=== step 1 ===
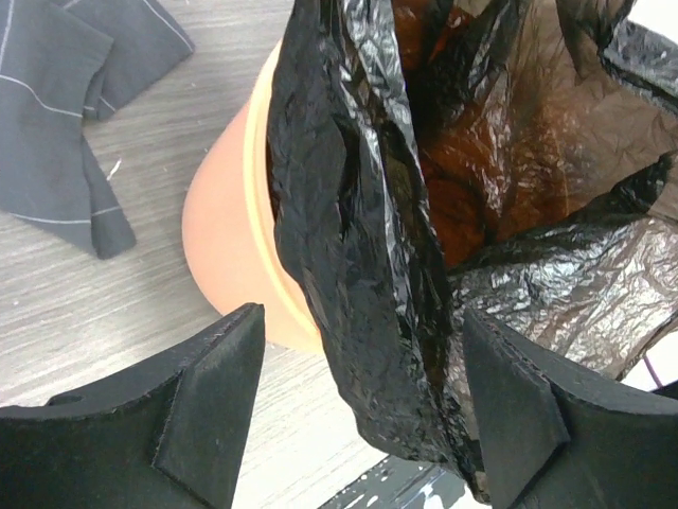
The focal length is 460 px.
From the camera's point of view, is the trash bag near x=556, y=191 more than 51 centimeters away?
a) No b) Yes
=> a)
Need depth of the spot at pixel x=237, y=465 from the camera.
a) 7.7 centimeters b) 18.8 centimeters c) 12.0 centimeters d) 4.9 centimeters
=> c)
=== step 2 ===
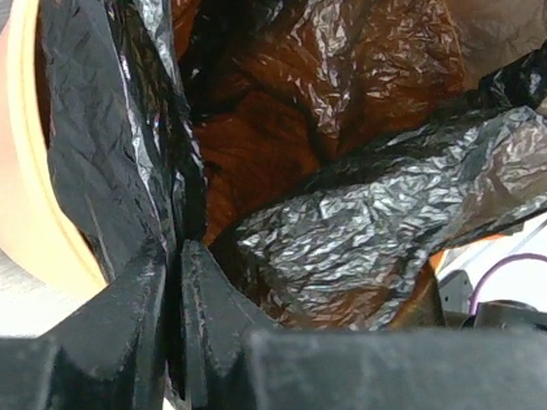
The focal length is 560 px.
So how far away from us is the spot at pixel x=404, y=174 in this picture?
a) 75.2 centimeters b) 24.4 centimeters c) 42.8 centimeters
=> b)
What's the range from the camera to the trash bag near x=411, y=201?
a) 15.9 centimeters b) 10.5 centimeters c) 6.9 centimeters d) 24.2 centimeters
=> d)
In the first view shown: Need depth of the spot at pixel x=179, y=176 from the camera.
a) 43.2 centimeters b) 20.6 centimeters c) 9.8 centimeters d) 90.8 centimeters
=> a)
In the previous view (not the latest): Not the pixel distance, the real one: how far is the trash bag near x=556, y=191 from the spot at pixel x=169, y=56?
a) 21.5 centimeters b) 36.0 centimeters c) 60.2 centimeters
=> b)
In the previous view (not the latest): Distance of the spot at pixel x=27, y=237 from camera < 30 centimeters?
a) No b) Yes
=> a)
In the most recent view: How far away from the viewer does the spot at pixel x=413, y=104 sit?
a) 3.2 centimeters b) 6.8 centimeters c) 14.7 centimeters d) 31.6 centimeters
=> d)
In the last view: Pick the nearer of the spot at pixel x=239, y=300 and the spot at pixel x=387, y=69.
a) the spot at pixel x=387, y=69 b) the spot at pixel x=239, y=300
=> b)
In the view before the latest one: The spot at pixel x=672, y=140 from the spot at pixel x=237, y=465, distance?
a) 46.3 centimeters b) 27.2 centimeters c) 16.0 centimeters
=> b)
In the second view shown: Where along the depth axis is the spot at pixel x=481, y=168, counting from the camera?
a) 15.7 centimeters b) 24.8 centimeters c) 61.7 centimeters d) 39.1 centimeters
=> b)
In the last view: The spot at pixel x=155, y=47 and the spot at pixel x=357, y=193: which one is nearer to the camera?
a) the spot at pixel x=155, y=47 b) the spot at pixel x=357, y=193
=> a)
